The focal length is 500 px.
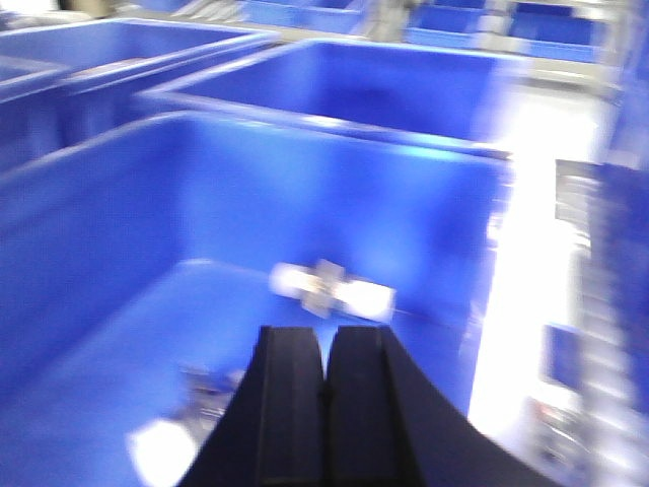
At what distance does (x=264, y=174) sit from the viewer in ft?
1.56

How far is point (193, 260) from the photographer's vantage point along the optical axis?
537 millimetres

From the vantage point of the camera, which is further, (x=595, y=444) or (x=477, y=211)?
(x=477, y=211)

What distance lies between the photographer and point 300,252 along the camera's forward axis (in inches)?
19.78

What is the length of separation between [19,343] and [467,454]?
14.78 inches

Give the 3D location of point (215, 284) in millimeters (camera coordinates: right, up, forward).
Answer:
(-109, -57, 508)

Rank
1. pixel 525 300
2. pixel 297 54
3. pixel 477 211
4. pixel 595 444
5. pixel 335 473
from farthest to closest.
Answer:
pixel 297 54 → pixel 525 300 → pixel 477 211 → pixel 595 444 → pixel 335 473

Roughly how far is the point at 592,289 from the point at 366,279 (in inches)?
9.38

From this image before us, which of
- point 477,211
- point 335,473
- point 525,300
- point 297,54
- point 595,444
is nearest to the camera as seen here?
point 335,473

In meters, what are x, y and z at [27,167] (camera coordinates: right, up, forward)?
(-0.202, 0.041, 0.348)

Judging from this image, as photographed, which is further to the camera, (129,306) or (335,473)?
(129,306)

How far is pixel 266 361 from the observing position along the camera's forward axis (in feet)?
0.33

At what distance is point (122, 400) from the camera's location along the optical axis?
15.02 inches

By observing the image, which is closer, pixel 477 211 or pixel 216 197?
pixel 477 211

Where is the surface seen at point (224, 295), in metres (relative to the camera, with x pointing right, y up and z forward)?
(-0.097, -0.066, 0.493)

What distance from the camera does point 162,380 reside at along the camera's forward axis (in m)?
0.40

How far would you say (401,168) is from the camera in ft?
1.41

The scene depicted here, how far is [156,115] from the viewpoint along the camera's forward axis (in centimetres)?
47.1

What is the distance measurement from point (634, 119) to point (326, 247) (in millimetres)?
369

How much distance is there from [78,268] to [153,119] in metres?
0.15

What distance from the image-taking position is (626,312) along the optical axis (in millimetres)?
465

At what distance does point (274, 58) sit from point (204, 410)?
53.9 cm

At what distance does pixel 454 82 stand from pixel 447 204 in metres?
0.47
